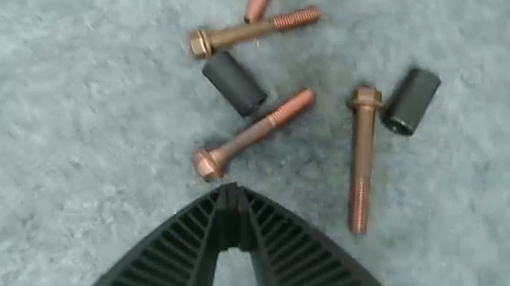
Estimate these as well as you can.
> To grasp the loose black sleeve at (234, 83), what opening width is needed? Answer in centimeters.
Approx. 1.8 centimeters.
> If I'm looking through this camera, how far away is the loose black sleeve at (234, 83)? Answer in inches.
Approx. 8.4 inches.
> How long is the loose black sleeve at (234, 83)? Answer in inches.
Approx. 1.4 inches.
